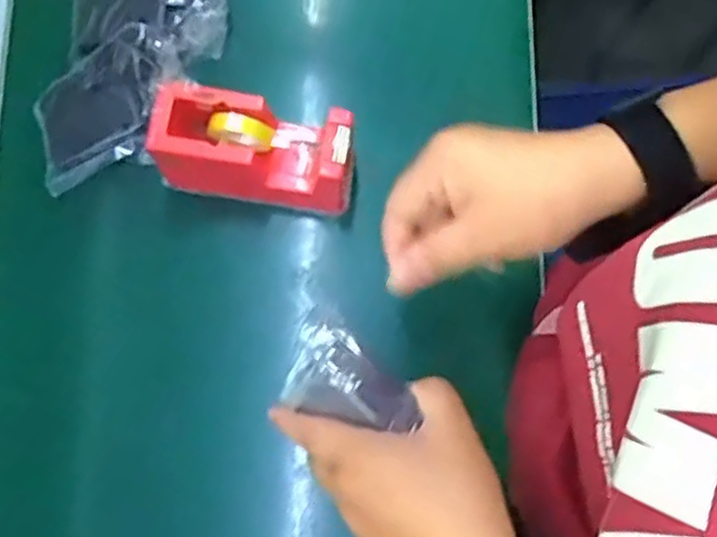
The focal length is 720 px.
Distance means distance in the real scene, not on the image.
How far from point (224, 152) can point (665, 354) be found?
0.31 metres

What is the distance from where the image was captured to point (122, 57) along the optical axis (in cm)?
49.8

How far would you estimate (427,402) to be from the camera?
0.35 meters

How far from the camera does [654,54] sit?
35.05 inches

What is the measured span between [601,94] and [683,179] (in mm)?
674

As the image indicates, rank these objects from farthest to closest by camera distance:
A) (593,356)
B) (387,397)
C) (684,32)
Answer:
(684,32), (387,397), (593,356)

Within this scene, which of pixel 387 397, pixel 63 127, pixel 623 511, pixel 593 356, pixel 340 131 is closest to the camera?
pixel 623 511

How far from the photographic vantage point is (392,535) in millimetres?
324

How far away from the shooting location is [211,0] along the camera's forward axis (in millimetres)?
521

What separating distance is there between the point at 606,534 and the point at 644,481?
22mm

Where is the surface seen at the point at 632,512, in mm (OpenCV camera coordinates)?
(82, 73, 214)

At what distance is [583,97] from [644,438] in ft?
2.65

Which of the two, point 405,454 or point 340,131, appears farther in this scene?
point 340,131

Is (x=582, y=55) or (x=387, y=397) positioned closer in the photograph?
(x=387, y=397)

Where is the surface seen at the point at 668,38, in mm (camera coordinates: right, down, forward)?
(373, -277, 864)

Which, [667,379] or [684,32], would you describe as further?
[684,32]

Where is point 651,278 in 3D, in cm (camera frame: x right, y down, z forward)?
(10.1, 0.3, 24.7)

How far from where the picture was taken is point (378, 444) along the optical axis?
34.0 centimetres

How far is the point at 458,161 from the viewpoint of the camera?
31.6 centimetres

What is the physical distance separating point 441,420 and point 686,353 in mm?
146

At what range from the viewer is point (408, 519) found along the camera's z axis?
1.049 ft

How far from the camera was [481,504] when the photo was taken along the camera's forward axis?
1.049ft

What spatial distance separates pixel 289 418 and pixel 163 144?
0.20 metres
